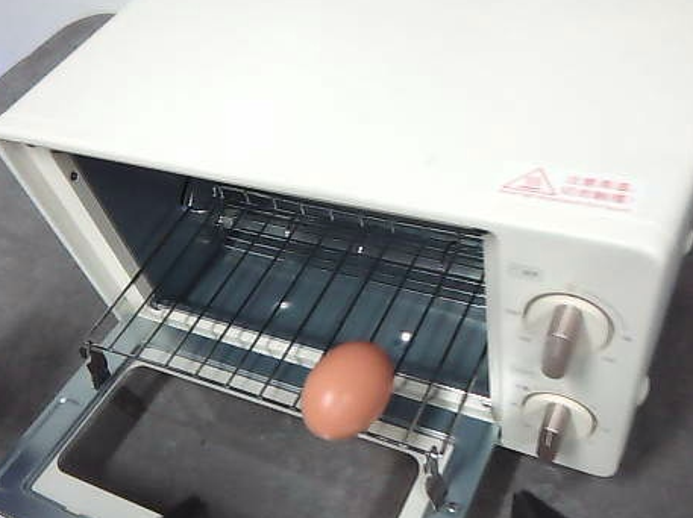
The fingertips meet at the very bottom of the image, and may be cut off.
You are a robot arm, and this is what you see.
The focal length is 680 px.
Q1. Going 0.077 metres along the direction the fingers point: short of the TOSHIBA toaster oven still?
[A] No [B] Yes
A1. B

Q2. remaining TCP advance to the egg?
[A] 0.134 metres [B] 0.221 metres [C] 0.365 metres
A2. B

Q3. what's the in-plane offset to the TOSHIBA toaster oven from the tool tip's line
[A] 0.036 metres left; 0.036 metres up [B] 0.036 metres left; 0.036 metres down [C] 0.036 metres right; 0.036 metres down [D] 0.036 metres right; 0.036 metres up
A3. D

